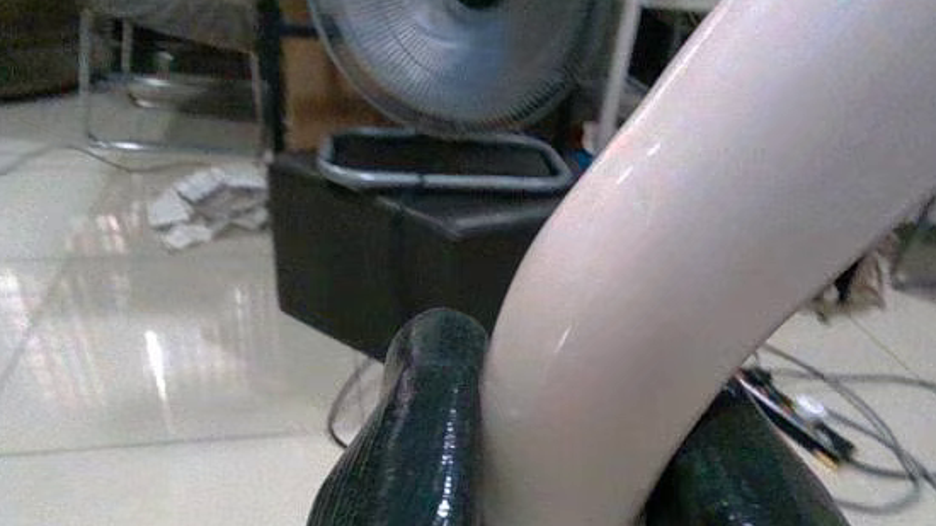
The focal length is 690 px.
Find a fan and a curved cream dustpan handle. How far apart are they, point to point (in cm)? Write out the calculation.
Fan: pixel (456, 12), depth ~ 92.8 cm
Curved cream dustpan handle: pixel (642, 261), depth ~ 6.0 cm
Difference in the image plane ~ 39.3 cm
Depth difference = 92.8 - 6.0 = 86.8 cm
Distance = sqrt(difference in the image plane**2 + depth difference**2) = sqrt(39.3**2 + 86.8**2) = 95.3 cm
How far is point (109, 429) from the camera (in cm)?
94.8
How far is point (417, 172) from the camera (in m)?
1.027
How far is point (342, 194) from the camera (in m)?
1.005
